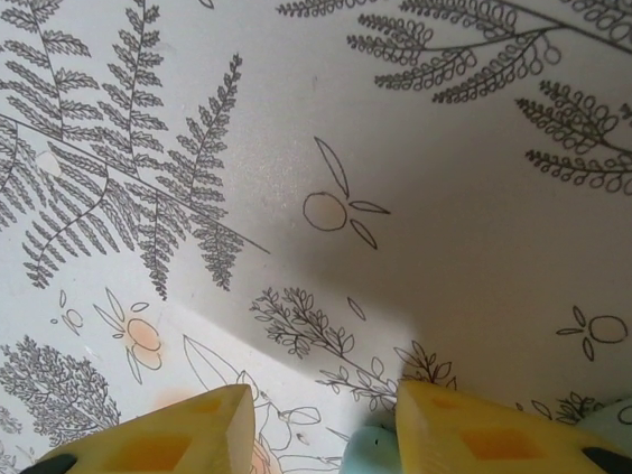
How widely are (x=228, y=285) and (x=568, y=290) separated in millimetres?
67

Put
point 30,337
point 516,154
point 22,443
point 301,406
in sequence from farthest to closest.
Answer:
point 22,443, point 30,337, point 301,406, point 516,154

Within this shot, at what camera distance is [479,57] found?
62 millimetres

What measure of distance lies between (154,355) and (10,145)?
63 millimetres

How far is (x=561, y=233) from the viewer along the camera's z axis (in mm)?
68

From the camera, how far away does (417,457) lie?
7.7 cm

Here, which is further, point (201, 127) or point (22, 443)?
point (22, 443)

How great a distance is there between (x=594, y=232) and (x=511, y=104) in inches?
0.94

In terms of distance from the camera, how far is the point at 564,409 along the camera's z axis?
3.23 inches

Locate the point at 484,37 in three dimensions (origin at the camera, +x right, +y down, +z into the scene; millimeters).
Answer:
(24, -28, 60)

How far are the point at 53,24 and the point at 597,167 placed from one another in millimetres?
99

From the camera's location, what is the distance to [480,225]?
0.072m

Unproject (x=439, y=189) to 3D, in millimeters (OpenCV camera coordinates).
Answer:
(20, -8, 72)

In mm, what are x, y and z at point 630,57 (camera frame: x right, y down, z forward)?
(41, -23, 56)

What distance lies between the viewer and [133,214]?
0.325 feet

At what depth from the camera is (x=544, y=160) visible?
0.212 feet

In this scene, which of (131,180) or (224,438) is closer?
(224,438)

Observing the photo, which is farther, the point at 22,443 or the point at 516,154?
the point at 22,443

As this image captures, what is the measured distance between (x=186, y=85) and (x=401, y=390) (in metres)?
0.072

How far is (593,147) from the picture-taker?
62 mm

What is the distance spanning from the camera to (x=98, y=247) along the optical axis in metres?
0.108

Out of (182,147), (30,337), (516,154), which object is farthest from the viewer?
(30,337)

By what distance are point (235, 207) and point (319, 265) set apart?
2.0 cm
